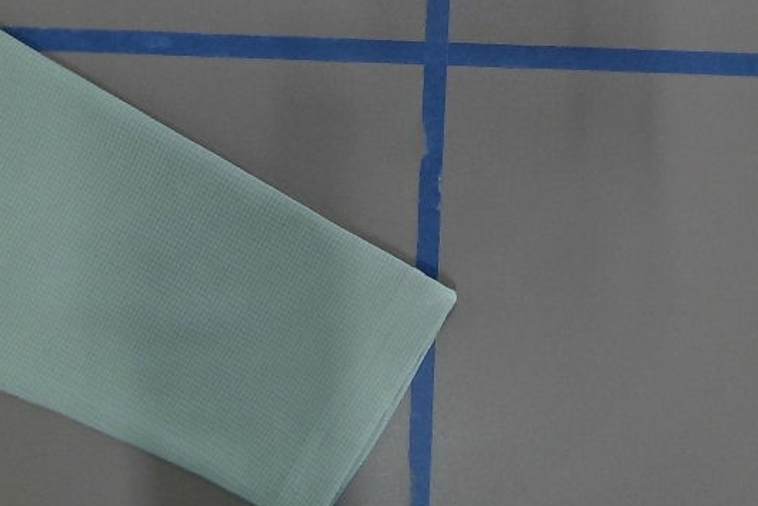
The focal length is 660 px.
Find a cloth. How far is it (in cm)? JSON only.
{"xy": [162, 300], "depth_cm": 29.3}
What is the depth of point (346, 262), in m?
0.292
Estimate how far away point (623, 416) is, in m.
0.296
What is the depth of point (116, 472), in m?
0.297
